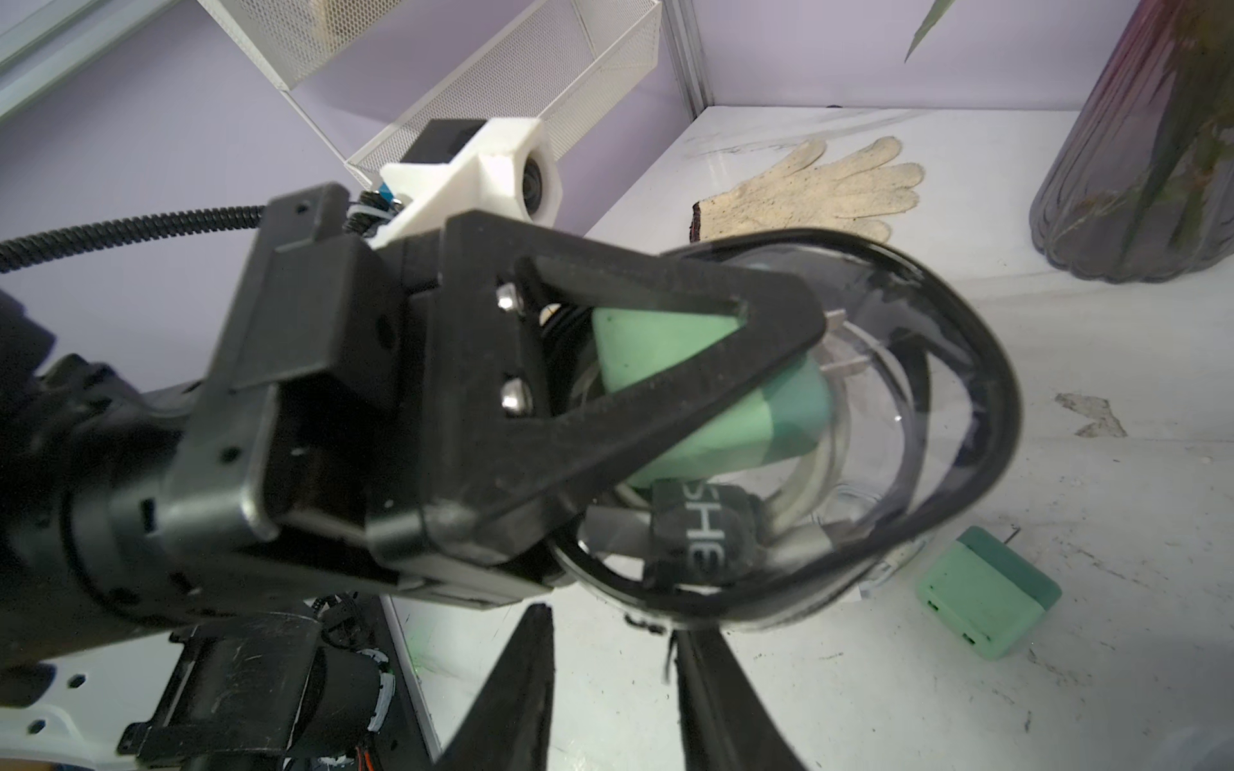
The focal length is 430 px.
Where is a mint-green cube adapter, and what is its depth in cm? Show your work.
Pixel: (983, 590)
Edge pixels: (951, 630), (1019, 555)
Size in the image = sqrt((1019 - 951)^2 + (630 - 555)^2) = 101 px
True size: about 4.9 cm
Depth = focal length * true size / size in the image = 430 * 4.9 / 101 = 20.9 cm
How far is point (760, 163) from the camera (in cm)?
53.0
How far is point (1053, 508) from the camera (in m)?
0.242
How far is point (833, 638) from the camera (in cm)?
25.1
